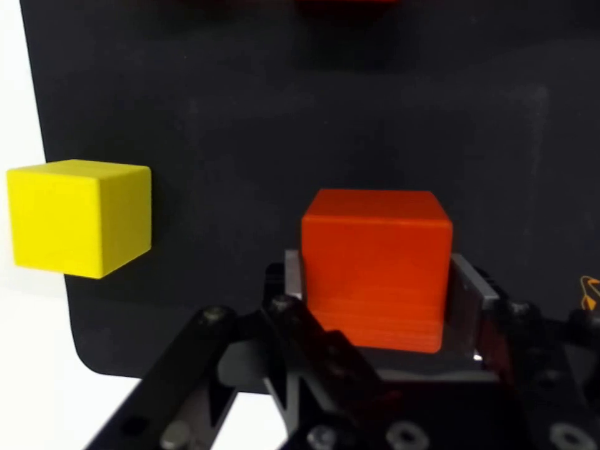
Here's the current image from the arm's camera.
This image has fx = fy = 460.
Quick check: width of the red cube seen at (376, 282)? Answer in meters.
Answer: 0.050 m
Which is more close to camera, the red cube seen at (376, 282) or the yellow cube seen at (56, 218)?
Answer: The red cube
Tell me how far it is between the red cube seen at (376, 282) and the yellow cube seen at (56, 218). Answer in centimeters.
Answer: 15.3 cm
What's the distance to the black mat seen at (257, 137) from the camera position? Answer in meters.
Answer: 0.241 m
